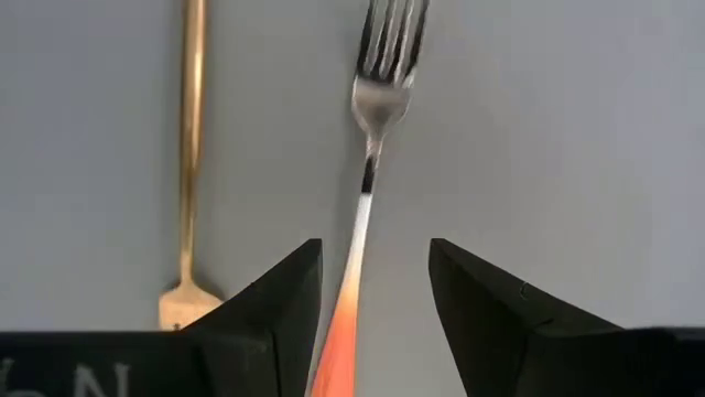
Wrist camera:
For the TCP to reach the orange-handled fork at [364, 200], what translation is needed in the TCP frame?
0.2 inches left, then 0.2 inches up, then 1.4 inches forward
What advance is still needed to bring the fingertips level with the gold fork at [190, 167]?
1.4 inches
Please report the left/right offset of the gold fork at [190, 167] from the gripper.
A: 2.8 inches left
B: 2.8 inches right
A
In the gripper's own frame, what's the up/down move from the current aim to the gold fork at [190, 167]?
0.8 inches up
